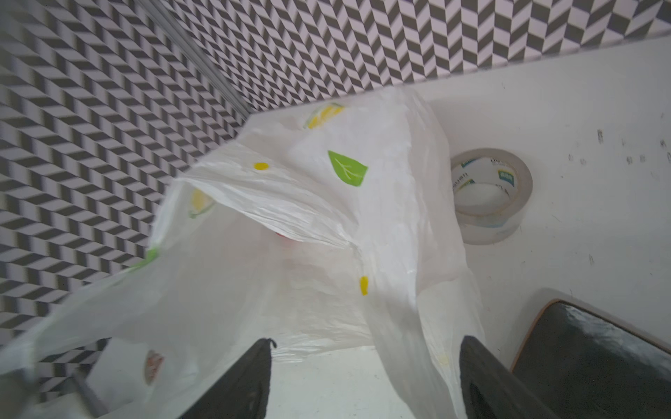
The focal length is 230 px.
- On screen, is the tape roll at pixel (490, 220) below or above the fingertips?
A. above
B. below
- A
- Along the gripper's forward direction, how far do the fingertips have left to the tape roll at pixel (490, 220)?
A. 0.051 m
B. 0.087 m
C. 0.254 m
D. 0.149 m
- D
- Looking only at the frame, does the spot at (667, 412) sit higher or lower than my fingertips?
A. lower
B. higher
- A
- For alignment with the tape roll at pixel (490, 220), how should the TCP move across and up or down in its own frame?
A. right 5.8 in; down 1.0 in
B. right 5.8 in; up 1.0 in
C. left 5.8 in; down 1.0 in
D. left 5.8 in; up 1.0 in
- A
